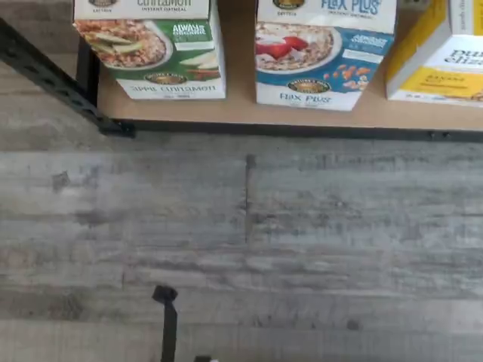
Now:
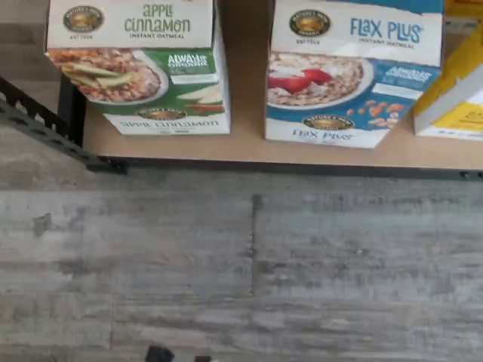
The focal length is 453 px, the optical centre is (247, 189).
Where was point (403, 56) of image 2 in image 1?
[364, 25]
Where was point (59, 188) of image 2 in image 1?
[74, 150]
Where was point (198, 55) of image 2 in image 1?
[197, 25]
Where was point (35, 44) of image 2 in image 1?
[52, 21]
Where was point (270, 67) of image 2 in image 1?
[257, 35]
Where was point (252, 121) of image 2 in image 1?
[245, 86]
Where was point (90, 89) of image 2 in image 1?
[107, 55]
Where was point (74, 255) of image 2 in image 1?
[89, 208]
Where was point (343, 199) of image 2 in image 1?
[326, 158]
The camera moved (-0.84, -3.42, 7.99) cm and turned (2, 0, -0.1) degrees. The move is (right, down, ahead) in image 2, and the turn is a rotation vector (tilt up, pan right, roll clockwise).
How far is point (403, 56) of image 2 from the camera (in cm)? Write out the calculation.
Same point in image 1: (364, 25)
Lens distortion: small
Corrected for the turn = (364, 25) rotated by (-2, 0, 0.1) degrees = (363, 43)
Parallax in x = 363 - 403 = -40 px
Pixels from centre = 363 - 247 = 116 px
Depth = (focal length * move right - pixels from centre * move ahead) / parallax = (453 * (-0.84) - 116 * 7.99) / (-40) = (-380.52 - 926.84) / (-40) = -1307.36 / (-40) = 32.7 cm
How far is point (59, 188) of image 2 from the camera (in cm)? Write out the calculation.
Same point in image 1: (74, 150)
Lens distortion: small
Corrected for the turn = (74, 150) rotated by (-2, 0, 0.1) degrees = (74, 166)
Parallax in y = 166 - 188 = -22 px
Pixels from centre = 166 - 189 = -23 px
Depth = (focal length * move down - pixels from centre * move ahead) / parallax = (453 * (-3.42) - (-23) * 7.99) / (-22) = (-1549.26 - (-183.77)) / (-22) = -1365.49 / (-22) = 62.1 cm
